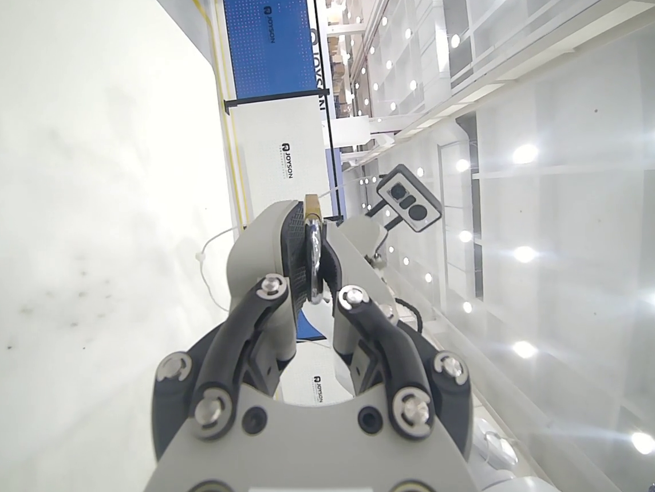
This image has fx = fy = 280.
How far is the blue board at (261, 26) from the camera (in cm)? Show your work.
True span ≈ 81.7 cm
Edges: (227, 31), (308, 21)
Span in pixels = √((308 − 227)² + (31 − 21)²) = 82 px
Depth = focal length × true span ÷ span in pixels = 280 × 81.7 ÷ 82 = 279.0 cm
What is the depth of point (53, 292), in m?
0.195
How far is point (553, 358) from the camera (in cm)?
470.1
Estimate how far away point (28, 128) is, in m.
0.181
